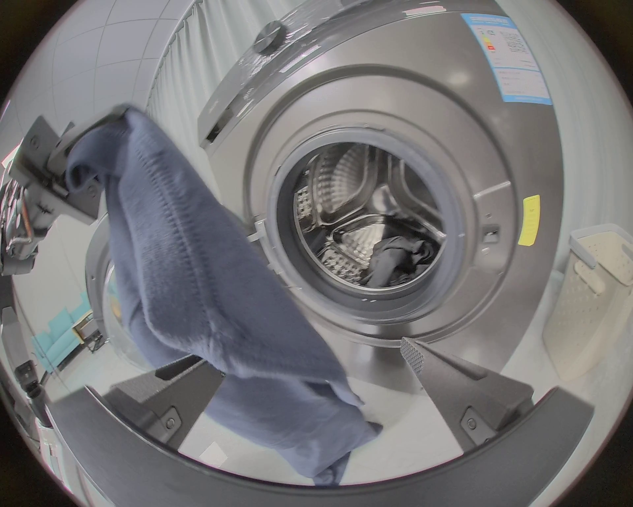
How much more distant from the viewpoint is the spot at (365, 253) than the spot at (413, 213), in inches? Round it. Answer: about 6 inches
How much more distant from the viewpoint is the spot at (292, 209) than the spot at (259, 129), in inches? Round it. Answer: about 5 inches
How much more distant from the viewpoint is the spot at (297, 231) than the spot at (250, 113), in inches? Round it. Answer: about 7 inches
Work out how far the spot at (357, 318) is from the camera's viewpoint. I need it in inches. Round it. Answer: about 12 inches
Tell me the distance between the spot at (259, 129) and the spot at (297, 231). I need it in inches. Round it. Answer: about 9 inches
